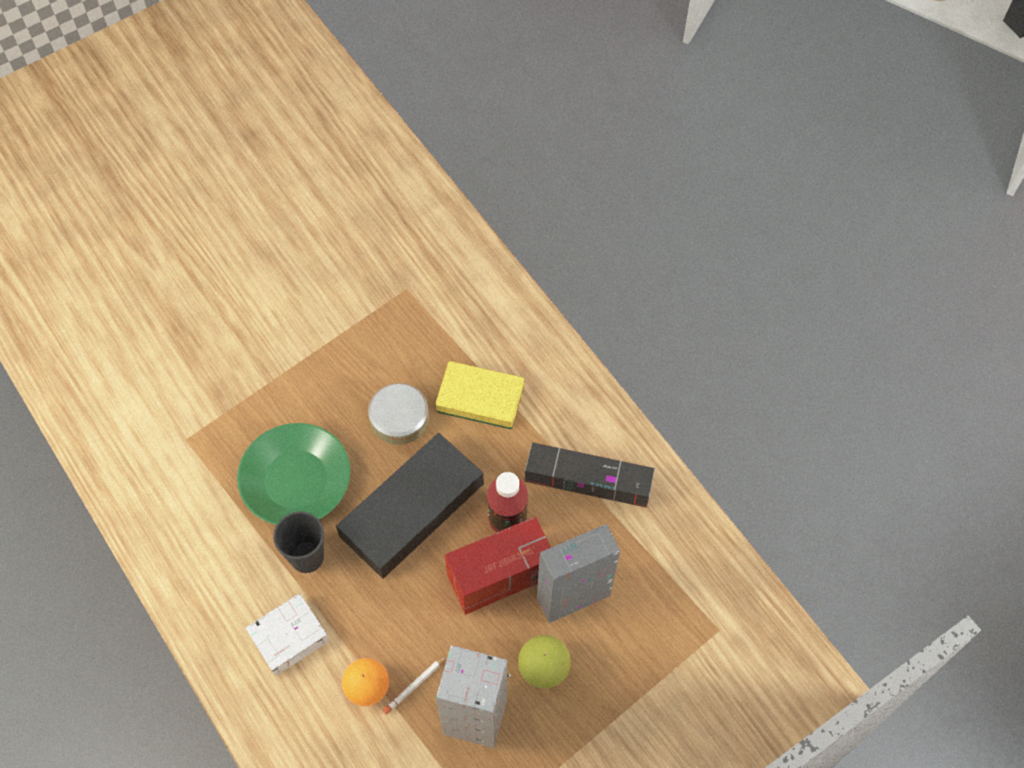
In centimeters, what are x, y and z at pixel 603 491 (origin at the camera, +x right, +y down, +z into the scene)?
(12.6, 14.9, 184.1)

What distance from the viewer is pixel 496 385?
1.91m

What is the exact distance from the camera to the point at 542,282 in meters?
2.74

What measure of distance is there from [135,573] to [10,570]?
76.0 centimetres

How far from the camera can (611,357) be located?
8.714 feet

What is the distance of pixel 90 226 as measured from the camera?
207.0 cm

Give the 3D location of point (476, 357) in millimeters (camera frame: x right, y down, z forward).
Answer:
(-52, -39, 1967)

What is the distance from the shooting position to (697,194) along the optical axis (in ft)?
9.31

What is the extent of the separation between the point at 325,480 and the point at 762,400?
1.06 meters

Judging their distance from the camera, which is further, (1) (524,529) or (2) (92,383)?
(2) (92,383)

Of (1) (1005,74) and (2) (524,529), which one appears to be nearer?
(2) (524,529)

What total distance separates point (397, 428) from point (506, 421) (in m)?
0.15

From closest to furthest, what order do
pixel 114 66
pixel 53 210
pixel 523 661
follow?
pixel 523 661 < pixel 53 210 < pixel 114 66

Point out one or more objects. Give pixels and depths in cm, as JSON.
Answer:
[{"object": "box", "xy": [287, 634], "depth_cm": 174.2}, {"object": "plate", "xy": [293, 472], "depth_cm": 187.6}]

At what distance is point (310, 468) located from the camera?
73.96 inches

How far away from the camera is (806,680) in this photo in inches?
68.81

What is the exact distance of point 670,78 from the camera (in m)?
2.98

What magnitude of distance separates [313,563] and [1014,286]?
65.85 inches
